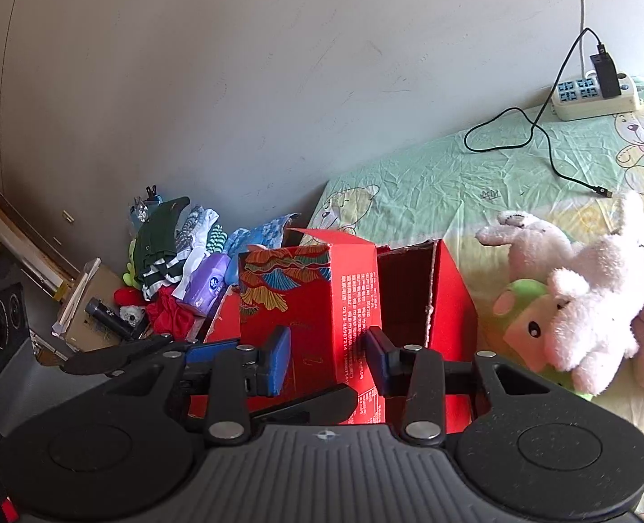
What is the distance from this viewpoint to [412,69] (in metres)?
0.545

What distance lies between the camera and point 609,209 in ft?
0.985

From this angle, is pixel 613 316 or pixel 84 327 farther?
pixel 84 327

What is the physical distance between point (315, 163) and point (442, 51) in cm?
40.6

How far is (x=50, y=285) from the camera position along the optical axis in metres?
3.025

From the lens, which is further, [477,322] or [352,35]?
[352,35]

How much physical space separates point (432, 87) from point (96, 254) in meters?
2.003

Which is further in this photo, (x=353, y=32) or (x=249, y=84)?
(x=249, y=84)

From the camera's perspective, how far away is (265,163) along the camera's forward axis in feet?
2.755

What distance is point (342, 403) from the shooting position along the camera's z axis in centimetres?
12.6

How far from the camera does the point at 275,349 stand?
11.4cm

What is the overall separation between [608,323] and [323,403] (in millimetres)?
209

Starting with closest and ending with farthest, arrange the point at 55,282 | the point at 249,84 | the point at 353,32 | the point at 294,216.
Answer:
the point at 353,32
the point at 249,84
the point at 294,216
the point at 55,282

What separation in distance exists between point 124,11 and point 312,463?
0.948 m

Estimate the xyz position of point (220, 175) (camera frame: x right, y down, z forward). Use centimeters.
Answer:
(-29.4, -24.6, 92.2)

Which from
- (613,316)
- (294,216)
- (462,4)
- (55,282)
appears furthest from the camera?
(55,282)

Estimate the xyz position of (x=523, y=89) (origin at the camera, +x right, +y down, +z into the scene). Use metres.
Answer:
(0.380, -0.322, 0.492)

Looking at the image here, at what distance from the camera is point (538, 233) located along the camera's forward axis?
281 millimetres

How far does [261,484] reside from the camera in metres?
0.045

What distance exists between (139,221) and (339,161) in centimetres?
82.2

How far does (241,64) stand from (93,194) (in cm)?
103.3

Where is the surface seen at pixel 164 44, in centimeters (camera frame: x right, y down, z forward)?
(-37.8, -51.1, 61.4)

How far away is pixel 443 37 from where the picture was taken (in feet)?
1.556
